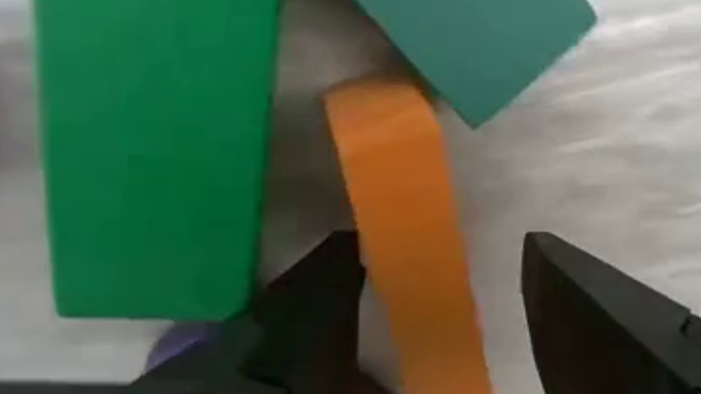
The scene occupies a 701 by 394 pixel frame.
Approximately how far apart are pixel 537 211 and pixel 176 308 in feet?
0.228

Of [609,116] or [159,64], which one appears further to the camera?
[609,116]

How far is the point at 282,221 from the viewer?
115mm

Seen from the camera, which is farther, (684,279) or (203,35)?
(684,279)

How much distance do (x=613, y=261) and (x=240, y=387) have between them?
0.323ft

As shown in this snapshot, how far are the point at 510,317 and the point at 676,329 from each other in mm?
69

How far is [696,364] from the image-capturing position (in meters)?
0.061

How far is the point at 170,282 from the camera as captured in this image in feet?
0.321

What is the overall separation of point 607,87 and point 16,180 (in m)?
0.103

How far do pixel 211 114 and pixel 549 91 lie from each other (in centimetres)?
6.0

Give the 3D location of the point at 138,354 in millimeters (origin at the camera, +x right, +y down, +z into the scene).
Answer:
(-42, 31, 126)

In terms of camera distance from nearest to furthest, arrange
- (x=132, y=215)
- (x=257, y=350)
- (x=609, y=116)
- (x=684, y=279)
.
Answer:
(x=257, y=350)
(x=132, y=215)
(x=609, y=116)
(x=684, y=279)

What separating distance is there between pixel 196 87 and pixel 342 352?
0.136 ft

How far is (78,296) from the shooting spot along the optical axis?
9.7cm

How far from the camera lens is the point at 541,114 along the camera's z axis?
0.365 ft

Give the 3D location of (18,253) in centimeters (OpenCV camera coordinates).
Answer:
(-5.8, 1.0, 11.0)

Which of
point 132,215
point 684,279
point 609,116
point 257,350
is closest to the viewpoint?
point 257,350

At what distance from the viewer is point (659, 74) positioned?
4.35 inches

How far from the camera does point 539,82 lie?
10.8 centimetres

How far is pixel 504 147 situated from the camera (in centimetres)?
11.4

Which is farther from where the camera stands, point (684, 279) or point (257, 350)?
point (684, 279)

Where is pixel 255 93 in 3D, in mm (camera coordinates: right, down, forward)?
(-13, -14, 83)

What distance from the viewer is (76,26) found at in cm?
7.7
